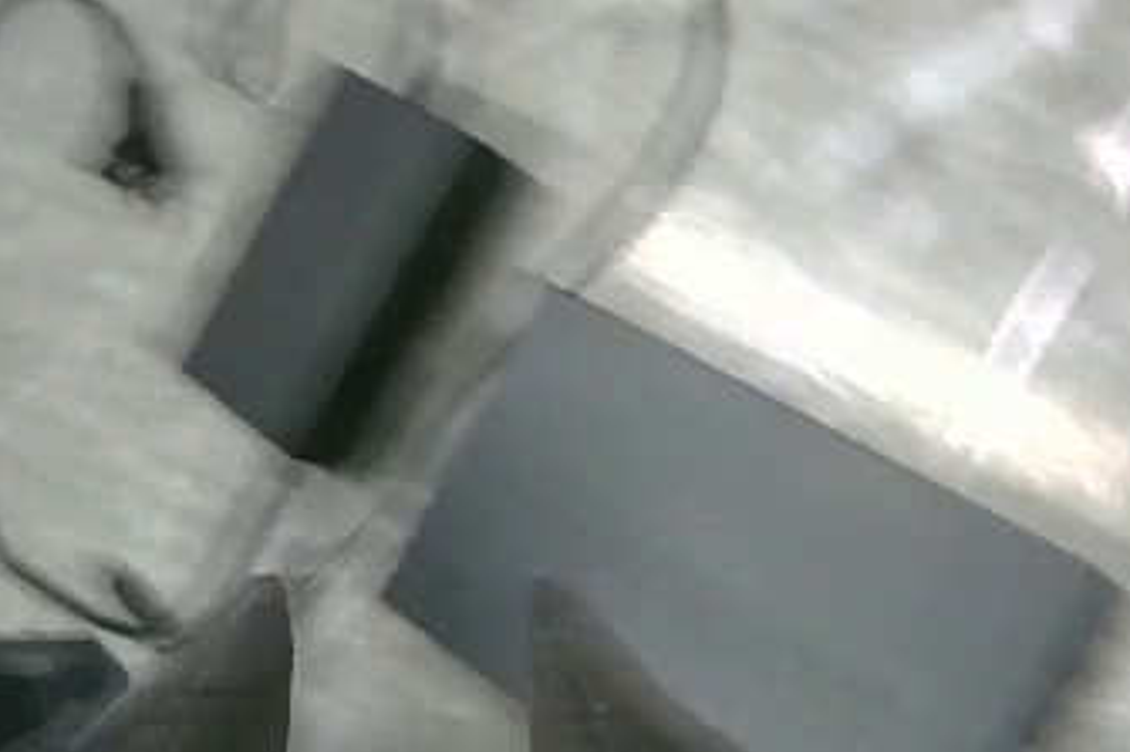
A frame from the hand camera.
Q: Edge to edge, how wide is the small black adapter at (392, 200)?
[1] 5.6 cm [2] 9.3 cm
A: [1]
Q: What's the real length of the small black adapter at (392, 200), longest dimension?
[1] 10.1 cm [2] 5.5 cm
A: [1]
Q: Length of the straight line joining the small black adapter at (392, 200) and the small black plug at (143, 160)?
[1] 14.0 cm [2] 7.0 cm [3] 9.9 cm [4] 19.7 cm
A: [1]
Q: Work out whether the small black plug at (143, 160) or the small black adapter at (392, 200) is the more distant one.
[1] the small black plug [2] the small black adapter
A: [1]
